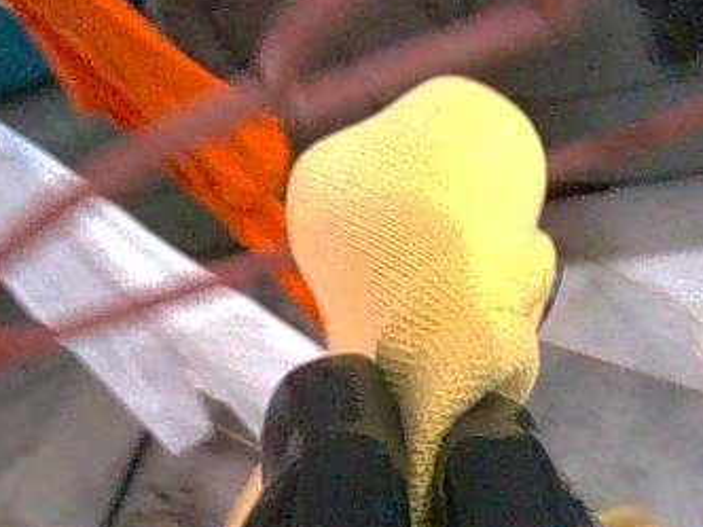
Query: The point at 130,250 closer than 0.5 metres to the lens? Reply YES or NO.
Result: NO.
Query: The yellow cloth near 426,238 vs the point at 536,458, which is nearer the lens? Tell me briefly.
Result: The point at 536,458, it seems.
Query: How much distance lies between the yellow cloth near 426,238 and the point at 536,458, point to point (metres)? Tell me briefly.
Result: Around 0.033 metres.
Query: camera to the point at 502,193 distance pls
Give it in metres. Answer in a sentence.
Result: Its depth is about 0.102 metres.
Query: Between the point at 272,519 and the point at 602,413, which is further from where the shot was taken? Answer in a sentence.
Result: The more distant is the point at 602,413.
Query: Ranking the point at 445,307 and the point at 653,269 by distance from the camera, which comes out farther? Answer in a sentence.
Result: My answer is the point at 653,269.
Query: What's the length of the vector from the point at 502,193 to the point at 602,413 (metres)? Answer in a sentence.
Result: The distance is about 0.899 metres.
